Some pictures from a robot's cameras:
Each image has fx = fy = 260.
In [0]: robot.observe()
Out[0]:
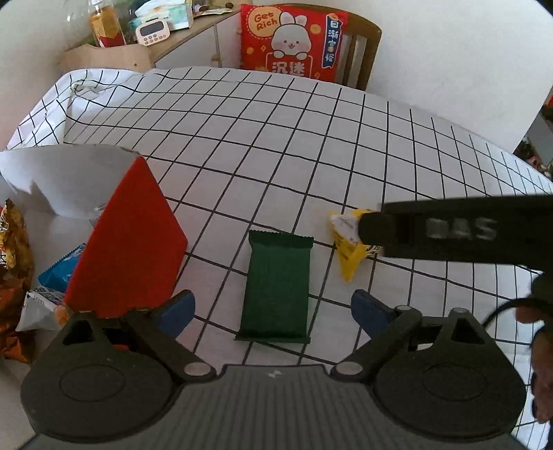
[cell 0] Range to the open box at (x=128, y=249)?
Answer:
12.7 centimeters
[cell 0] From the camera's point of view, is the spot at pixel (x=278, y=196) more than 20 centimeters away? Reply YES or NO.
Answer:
YES
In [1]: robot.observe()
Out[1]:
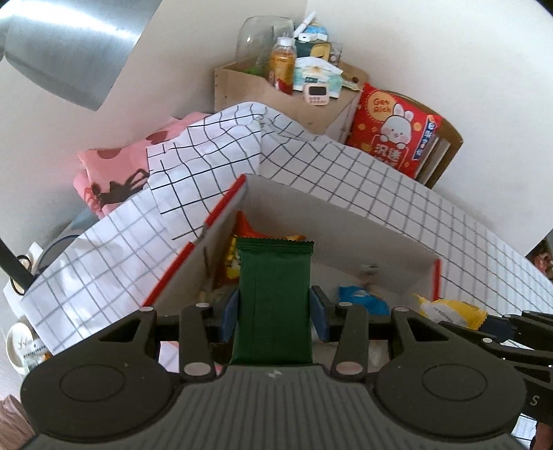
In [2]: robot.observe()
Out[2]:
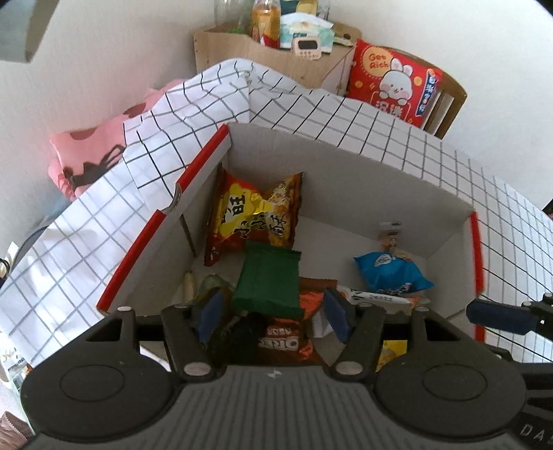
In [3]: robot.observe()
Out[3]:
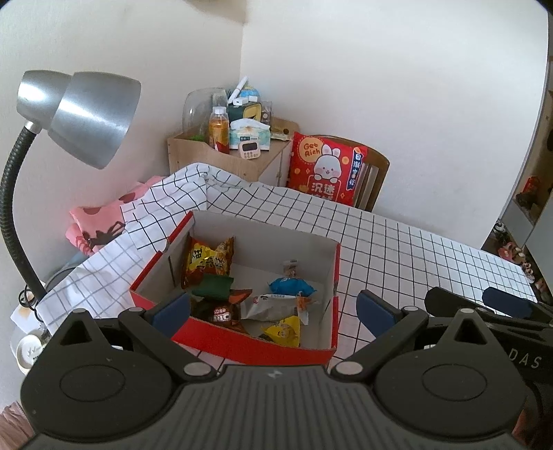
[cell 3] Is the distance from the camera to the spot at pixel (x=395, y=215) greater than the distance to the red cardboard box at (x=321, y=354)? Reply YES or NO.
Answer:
YES
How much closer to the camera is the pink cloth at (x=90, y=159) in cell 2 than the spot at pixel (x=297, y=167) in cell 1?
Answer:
17.2 centimeters
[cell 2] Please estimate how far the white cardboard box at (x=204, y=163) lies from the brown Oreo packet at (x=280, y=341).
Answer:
16.1 centimeters
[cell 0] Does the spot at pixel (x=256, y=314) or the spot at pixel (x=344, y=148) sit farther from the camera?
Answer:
The spot at pixel (x=344, y=148)
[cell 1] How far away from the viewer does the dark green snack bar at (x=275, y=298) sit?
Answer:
14.2 centimeters
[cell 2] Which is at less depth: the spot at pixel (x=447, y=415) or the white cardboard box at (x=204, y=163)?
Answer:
The spot at pixel (x=447, y=415)
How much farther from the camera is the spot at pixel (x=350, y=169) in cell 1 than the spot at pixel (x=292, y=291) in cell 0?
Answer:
34.1 centimeters
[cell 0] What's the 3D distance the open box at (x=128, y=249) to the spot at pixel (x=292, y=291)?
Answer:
11.7 centimeters
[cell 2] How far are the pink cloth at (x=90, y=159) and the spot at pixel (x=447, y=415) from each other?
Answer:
48.0 centimeters
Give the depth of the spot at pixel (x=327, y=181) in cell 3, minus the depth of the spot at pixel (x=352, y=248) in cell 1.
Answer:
83.0 centimeters
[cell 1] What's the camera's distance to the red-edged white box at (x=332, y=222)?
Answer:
31.4 centimeters
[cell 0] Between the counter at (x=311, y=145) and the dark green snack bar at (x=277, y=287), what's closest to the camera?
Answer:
The dark green snack bar
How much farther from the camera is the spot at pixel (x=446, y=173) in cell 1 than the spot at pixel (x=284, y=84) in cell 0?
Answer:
65.1 centimeters
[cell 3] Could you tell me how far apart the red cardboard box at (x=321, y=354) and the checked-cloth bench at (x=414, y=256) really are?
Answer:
43.5 centimeters
